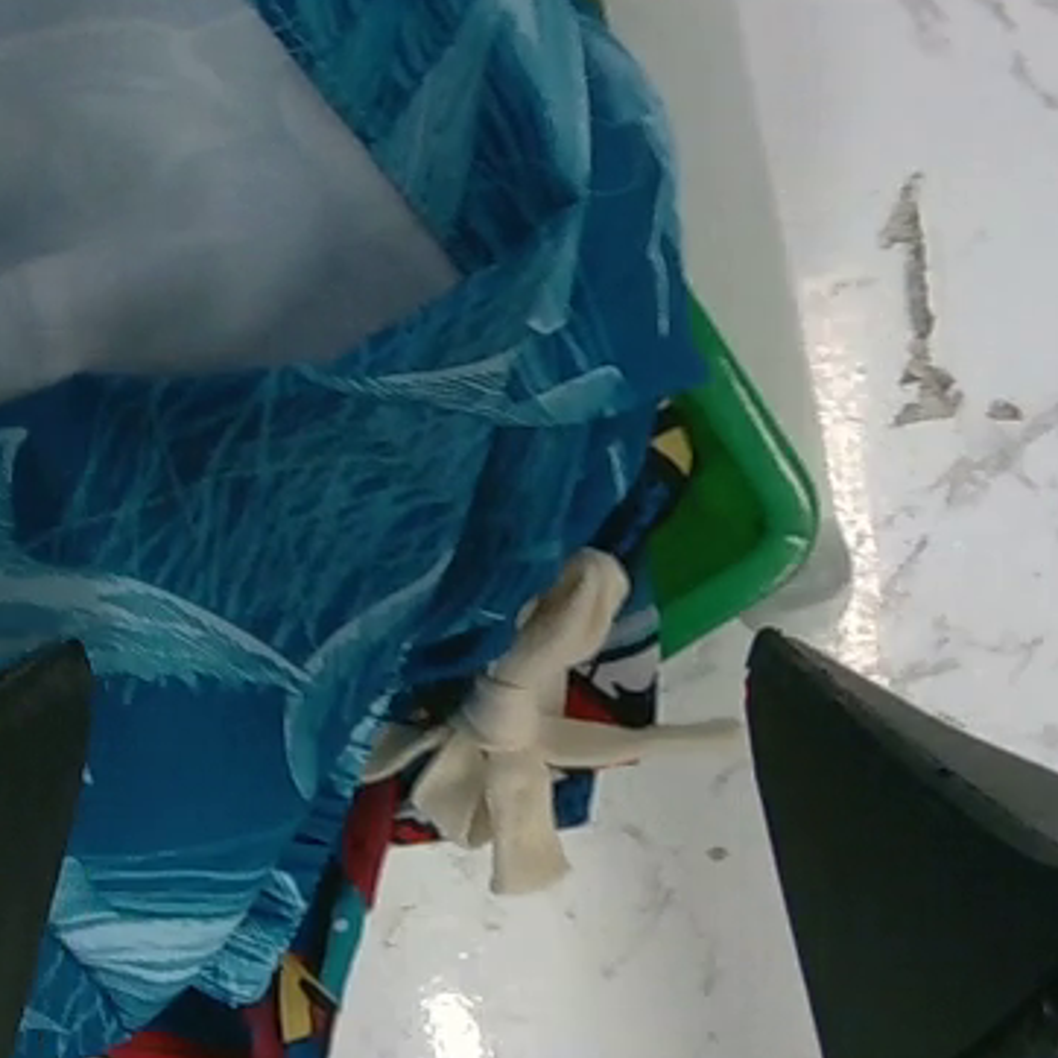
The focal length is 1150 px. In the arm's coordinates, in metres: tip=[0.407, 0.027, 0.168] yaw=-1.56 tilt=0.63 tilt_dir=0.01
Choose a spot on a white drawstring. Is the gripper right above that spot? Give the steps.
White drawstring: pixel (486, 787)
Going straight down, the gripper lands at: (417, 616)
Offset right in the image ≈ 0.012 m
Offset up in the image ≈ -0.049 m
Image right, in the arm's axes = (cos(yaw), sin(yaw)) = (cos(-1.56), sin(-1.56)) = (0.011, -1.000)
Image up, in the arm's axes = (-sin(yaw), cos(yaw)) = (1.000, 0.011)
Move = offset right * image right + offset up * image up = 0.012 * (0.011, -1.000) + (-0.049) * (1.000, 0.011) = (-0.049, -0.013) m
New position = tip + move = (0.407, 0.027) + (-0.049, -0.013) = (0.358, 0.014) m
Distance to move = sqrt((-0.049)^2 + (-0.013)^2) = 0.051 m
Lined up (within 0.02 m)? 0.051 >= 0.02, so no
